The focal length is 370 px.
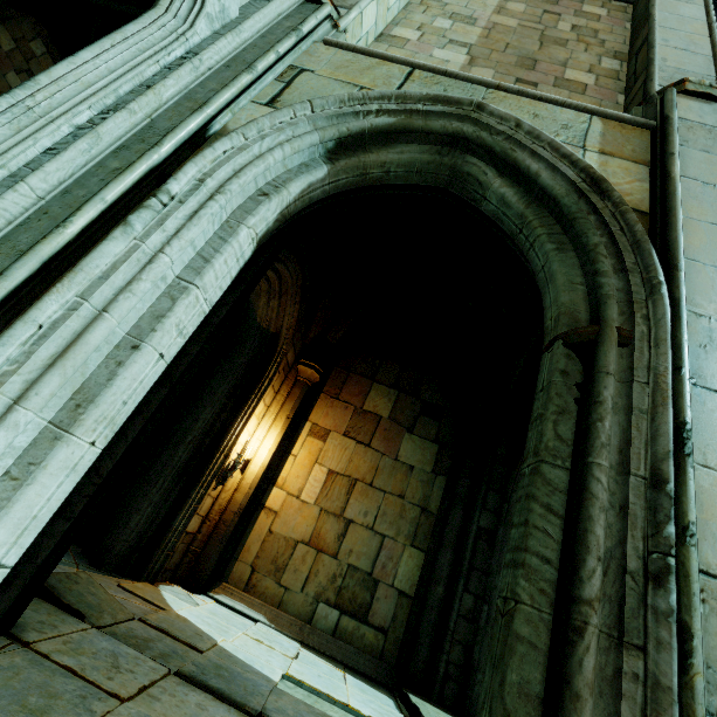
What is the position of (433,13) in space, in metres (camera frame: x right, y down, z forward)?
(1.16, -5.36, 5.79)

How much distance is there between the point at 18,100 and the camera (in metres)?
2.55

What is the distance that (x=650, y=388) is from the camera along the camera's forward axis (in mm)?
2062

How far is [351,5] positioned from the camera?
4483mm

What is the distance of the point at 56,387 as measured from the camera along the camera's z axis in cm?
198

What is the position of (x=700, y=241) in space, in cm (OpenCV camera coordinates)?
(237, -81, 259)

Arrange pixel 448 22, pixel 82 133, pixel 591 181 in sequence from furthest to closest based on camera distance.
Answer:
pixel 448 22 → pixel 591 181 → pixel 82 133

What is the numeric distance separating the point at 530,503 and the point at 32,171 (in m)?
3.60

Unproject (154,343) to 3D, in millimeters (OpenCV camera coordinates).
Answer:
(-1277, -94, 2353)

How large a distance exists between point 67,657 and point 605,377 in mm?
3974

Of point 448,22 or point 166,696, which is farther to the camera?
point 448,22

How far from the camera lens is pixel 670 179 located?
113 inches

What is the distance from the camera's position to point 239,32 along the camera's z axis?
3506 mm

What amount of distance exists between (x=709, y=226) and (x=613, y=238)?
68 centimetres

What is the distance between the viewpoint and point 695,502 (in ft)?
5.56

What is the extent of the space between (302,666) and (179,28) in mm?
7178

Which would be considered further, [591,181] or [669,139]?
[669,139]

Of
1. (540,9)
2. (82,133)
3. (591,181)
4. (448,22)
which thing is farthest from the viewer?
(540,9)

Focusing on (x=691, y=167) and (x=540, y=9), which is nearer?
(x=691, y=167)

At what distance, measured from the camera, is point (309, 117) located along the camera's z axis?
3.19 meters

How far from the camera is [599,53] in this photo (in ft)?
17.8

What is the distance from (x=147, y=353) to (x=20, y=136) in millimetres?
1701

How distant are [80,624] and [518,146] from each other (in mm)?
5549
